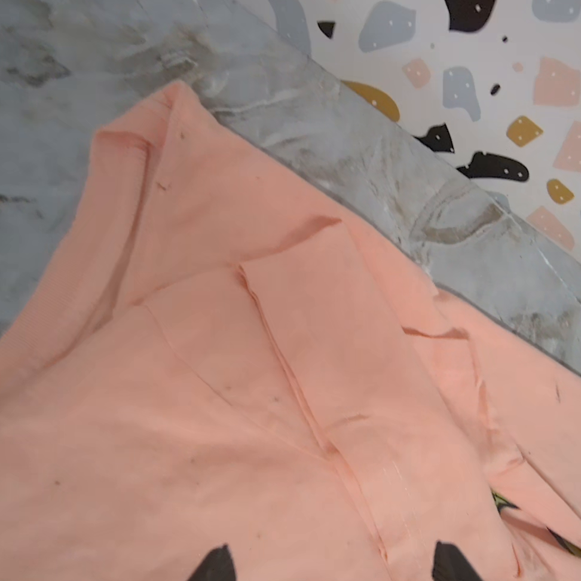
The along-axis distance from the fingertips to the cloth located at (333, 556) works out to 7.8 centimeters.
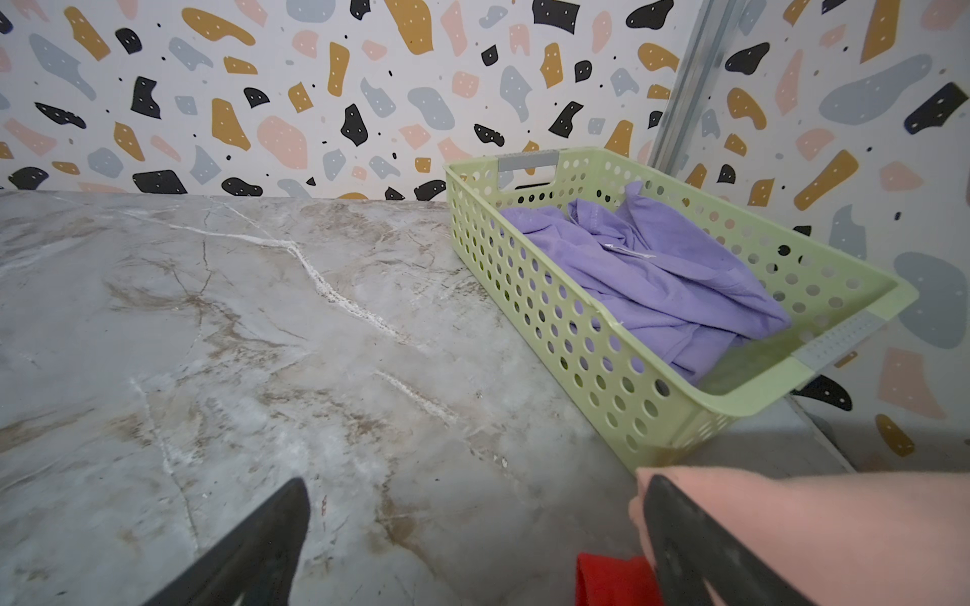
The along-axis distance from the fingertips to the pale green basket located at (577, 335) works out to 11.1 centimeters.
